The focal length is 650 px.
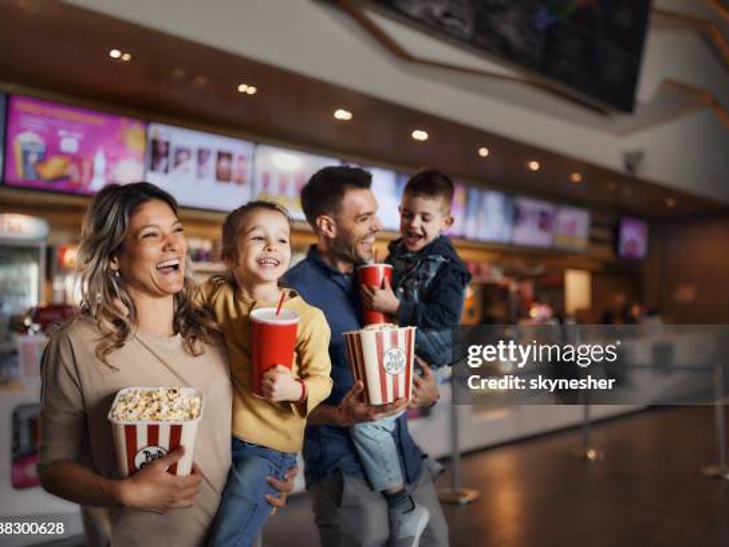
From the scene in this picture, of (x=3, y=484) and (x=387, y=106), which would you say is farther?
(x=387, y=106)

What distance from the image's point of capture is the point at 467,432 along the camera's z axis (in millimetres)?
5401

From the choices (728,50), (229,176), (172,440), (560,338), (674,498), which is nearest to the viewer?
(172,440)

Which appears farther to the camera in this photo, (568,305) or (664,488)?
(568,305)

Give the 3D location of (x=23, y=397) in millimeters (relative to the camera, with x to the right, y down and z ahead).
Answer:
(-1712, 622, 3288)

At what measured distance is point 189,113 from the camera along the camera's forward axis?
491 centimetres

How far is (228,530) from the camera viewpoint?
120cm

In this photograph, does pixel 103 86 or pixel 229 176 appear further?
pixel 229 176

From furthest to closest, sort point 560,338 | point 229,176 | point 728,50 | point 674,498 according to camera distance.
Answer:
point 728,50 → point 229,176 → point 674,498 → point 560,338

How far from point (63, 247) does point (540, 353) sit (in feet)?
14.0

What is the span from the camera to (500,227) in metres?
7.73

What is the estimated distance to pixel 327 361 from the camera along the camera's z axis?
133 centimetres

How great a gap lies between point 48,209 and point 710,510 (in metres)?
5.06

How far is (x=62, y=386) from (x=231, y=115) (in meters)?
4.16

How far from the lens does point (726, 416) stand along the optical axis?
286 inches

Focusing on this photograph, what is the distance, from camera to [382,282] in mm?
1522

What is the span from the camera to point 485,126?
17.3 feet

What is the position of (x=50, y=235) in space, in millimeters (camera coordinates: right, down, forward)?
(-2427, -295, 5056)

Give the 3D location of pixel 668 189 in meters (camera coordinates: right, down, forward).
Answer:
(3.80, -1.05, 8.02)

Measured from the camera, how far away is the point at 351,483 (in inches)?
58.2

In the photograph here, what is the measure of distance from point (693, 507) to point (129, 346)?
4025mm

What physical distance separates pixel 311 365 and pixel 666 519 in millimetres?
3378

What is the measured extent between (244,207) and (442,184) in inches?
26.4
